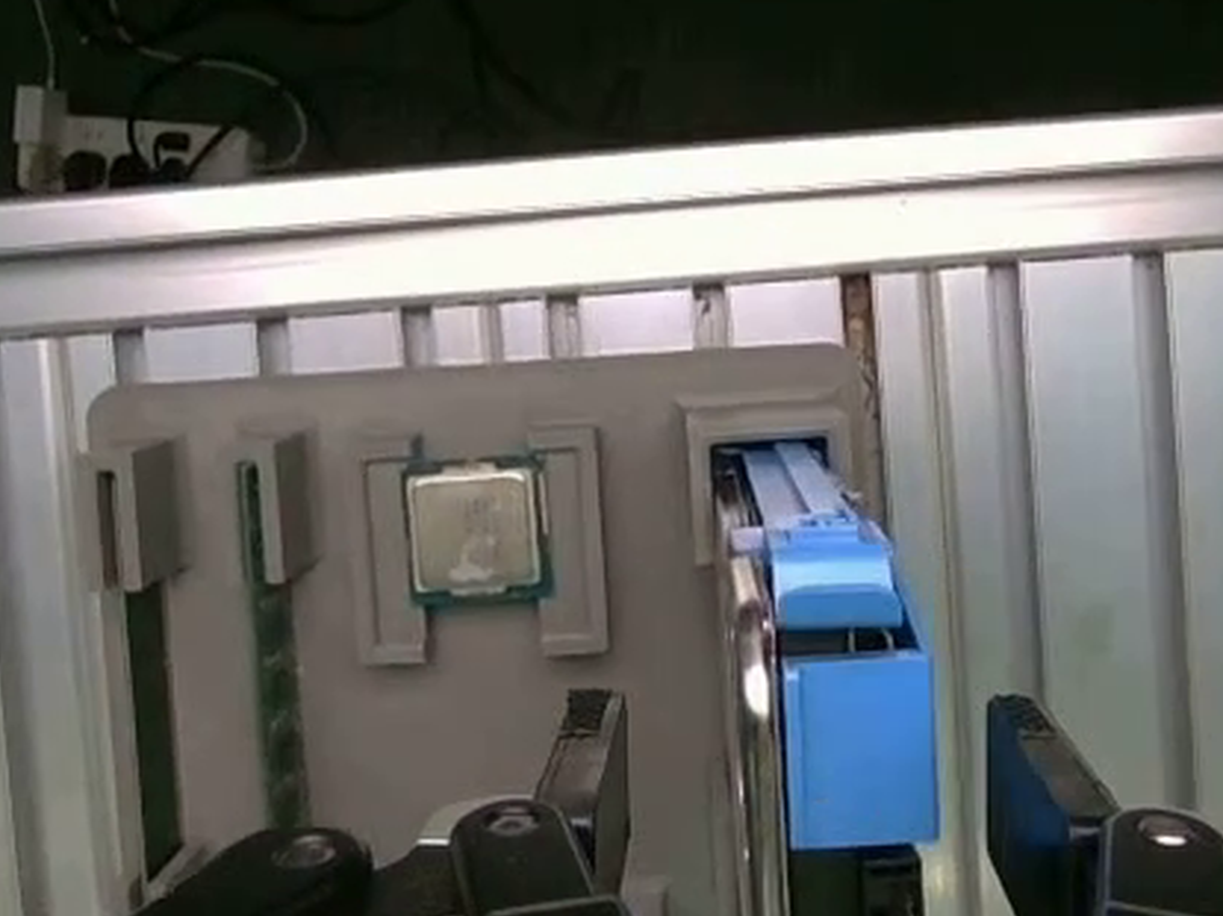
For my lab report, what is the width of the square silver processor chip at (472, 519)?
The width of the square silver processor chip at (472, 519) is 0.033 metres.
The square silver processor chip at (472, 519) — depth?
From where the picture was taken, the square silver processor chip at (472, 519) is about 0.297 metres away.
